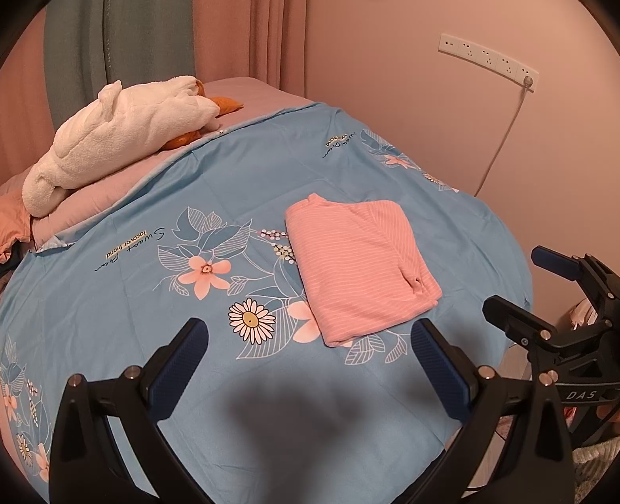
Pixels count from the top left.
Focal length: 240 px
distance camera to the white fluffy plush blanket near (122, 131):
35 cm
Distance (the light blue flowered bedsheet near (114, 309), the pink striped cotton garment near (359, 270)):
39 cm
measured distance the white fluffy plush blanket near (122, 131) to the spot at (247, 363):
52 cm
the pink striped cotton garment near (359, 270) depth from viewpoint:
34 cm
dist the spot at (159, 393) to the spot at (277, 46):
156 cm
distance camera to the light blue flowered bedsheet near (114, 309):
28 cm
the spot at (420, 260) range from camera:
36 cm
